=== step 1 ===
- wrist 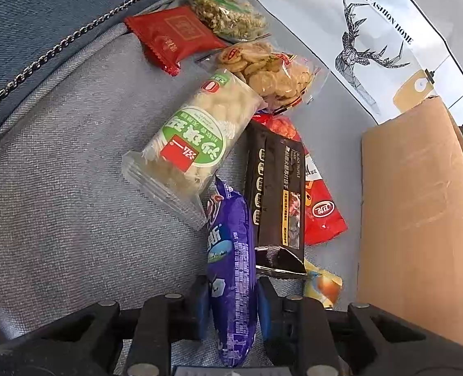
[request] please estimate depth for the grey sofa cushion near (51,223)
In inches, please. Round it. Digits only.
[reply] 5
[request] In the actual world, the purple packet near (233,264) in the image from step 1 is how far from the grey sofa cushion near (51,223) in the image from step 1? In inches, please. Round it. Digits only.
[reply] 4
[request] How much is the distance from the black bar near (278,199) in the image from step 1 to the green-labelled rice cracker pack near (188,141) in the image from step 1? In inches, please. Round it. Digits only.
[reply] 3
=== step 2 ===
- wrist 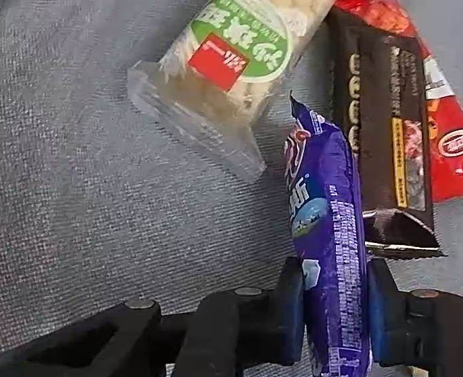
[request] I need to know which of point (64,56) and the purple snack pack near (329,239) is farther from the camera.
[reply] point (64,56)
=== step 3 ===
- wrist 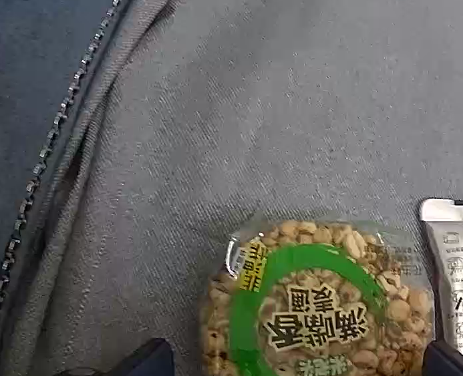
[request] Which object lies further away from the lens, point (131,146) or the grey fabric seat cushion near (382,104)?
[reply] grey fabric seat cushion near (382,104)
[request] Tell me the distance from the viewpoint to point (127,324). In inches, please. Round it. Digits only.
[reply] 7
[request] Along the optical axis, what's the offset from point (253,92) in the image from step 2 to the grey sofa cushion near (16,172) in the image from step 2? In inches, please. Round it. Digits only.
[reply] -1
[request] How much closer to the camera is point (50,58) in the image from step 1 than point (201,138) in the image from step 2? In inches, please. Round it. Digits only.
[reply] 2
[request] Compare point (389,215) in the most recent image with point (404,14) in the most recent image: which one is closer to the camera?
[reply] point (389,215) in the most recent image
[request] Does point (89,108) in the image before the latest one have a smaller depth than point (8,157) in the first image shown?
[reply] no
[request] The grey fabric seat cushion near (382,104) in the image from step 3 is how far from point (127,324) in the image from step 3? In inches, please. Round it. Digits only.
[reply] 6
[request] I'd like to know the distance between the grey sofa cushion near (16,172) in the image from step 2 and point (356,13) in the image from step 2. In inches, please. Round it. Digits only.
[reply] 7
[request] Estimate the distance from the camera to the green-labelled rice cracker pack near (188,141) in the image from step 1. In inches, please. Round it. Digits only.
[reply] 7
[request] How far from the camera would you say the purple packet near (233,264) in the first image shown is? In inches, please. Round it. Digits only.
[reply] 5
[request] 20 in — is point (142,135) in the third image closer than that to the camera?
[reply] yes
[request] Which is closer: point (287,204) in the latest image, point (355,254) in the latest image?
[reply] point (355,254) in the latest image
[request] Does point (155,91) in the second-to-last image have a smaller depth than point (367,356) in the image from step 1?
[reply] no
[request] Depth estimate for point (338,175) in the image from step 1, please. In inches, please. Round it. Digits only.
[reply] 13
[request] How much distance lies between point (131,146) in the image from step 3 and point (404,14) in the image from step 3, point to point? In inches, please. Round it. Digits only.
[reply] 6
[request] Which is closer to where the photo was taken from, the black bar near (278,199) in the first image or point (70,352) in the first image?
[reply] point (70,352) in the first image
